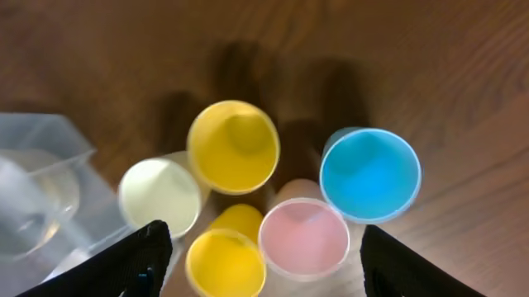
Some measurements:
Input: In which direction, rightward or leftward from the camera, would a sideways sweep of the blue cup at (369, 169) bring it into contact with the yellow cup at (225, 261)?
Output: Leftward.
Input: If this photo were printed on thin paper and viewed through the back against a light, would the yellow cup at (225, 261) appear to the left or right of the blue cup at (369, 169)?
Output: Right.
